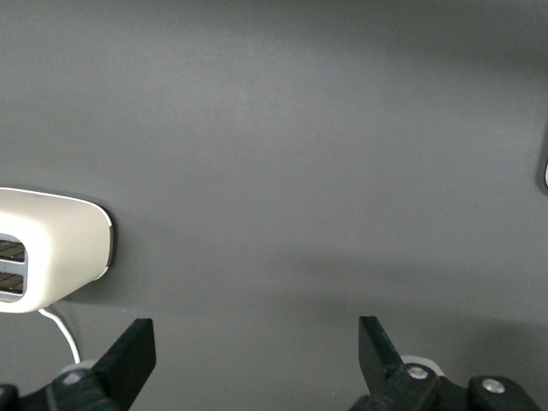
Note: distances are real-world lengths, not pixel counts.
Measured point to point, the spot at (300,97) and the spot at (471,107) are 26.1 centimeters apart.
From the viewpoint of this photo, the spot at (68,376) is 10.8 centimeters away.
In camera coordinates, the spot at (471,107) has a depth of 52.7 centimeters.
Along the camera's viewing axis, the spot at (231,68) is 54.4 centimeters out.
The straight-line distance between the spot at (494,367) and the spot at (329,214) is 38.4 centimeters.
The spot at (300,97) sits 54.3 centimeters from the camera.
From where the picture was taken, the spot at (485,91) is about 52.3 centimeters away.
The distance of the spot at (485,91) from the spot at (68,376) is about 60.9 centimeters.
